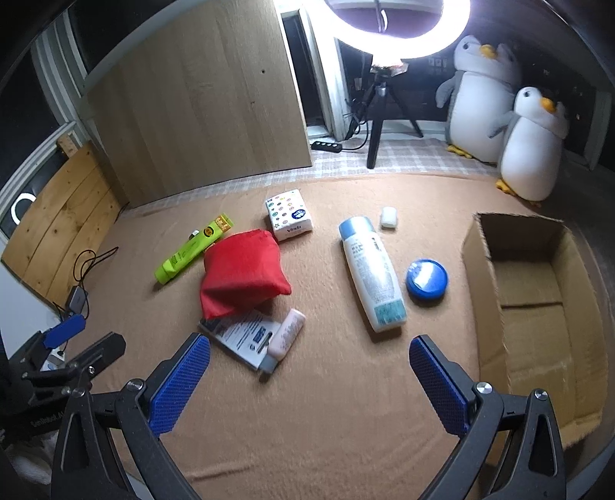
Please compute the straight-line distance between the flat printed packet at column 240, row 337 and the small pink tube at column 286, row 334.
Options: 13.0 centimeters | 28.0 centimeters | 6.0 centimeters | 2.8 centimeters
6.0 centimeters
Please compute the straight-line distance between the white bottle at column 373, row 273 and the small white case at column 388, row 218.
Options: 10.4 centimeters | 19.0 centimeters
10.4 centimeters
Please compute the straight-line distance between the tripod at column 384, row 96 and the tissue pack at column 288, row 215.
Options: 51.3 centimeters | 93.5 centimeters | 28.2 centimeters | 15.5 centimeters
28.2 centimeters
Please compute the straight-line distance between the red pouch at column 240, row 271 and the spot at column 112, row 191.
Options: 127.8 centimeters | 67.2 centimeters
67.2 centimeters
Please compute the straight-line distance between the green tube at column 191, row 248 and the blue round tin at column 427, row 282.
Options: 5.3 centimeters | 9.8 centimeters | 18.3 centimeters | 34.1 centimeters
34.1 centimeters
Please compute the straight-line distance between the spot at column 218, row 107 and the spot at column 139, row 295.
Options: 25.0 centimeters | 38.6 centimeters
38.6 centimeters
